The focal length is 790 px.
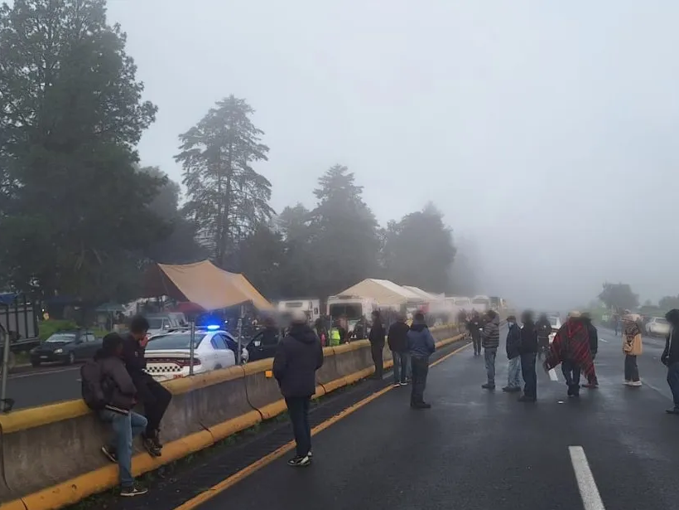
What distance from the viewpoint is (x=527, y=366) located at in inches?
604

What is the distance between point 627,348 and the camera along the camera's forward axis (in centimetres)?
1824

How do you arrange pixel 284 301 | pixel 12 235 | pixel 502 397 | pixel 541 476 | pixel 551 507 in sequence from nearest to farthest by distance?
pixel 551 507, pixel 541 476, pixel 502 397, pixel 12 235, pixel 284 301

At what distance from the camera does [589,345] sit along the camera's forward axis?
17.6 metres

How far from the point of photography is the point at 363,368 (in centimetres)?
2027

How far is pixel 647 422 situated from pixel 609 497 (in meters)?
5.45

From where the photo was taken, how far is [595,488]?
25.9ft

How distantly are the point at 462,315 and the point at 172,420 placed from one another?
1467 inches

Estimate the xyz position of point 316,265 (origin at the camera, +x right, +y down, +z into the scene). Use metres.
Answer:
(-2.00, 0.95, 70.12)

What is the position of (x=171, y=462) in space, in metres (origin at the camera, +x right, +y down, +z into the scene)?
(-1.90, 2.35, 9.07)

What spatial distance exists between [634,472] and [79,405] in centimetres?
591

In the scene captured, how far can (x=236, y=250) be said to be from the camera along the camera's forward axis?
2559 inches

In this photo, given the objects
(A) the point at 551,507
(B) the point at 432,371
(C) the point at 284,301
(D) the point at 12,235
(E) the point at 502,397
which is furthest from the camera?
(C) the point at 284,301

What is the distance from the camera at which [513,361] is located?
17.2 metres

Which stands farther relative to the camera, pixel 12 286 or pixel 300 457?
pixel 12 286

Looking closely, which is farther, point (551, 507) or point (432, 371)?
point (432, 371)

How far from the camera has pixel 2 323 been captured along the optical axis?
28.1 meters

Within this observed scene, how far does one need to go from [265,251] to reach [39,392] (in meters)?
42.2

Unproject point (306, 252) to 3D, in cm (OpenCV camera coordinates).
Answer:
(-302, -23, 7370)

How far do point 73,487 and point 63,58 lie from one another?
137 feet

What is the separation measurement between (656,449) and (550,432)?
1700 mm

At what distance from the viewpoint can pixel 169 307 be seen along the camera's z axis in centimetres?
4979

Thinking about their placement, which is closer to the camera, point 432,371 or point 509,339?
point 509,339
